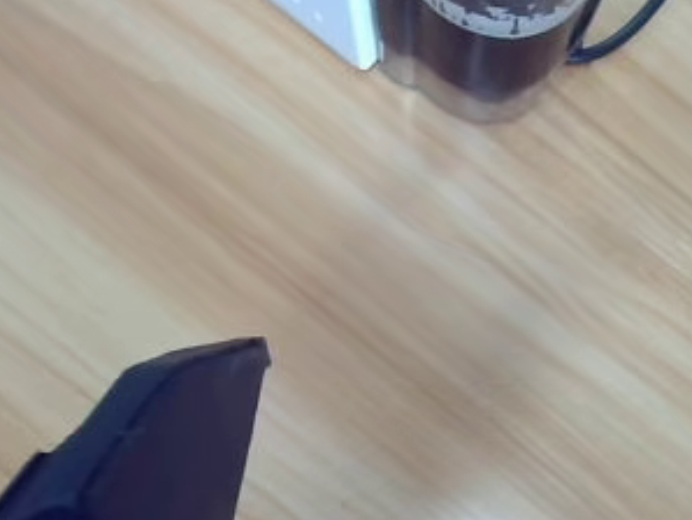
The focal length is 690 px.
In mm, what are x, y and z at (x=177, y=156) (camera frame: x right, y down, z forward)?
(-69, -42, 330)

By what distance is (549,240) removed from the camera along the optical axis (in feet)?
1.008

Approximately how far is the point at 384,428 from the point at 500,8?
16.7cm

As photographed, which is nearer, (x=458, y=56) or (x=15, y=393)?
(x=458, y=56)

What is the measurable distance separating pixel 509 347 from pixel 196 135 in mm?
163

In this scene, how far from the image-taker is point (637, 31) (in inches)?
12.93

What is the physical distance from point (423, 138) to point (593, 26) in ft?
0.326

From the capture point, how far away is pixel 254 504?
0.945ft

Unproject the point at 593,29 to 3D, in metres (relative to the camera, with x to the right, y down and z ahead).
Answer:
(0.117, -0.110, 0.332)

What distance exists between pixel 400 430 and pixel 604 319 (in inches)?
4.11

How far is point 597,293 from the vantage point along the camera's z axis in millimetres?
299

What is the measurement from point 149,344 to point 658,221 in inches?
9.02

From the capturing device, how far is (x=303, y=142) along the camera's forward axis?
32.8 cm

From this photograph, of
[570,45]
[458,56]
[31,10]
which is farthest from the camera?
[31,10]

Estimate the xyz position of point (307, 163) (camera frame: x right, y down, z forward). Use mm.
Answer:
(-15, -41, 325)

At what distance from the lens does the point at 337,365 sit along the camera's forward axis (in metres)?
0.300

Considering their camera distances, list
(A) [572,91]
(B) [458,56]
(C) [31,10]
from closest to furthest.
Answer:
(B) [458,56] → (A) [572,91] → (C) [31,10]

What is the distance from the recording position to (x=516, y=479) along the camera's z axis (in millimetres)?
280

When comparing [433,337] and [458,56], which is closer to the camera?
[458,56]

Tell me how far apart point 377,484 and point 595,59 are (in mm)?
220

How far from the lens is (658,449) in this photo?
277 millimetres

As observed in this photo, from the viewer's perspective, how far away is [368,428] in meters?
0.292

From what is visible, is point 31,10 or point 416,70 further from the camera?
point 31,10
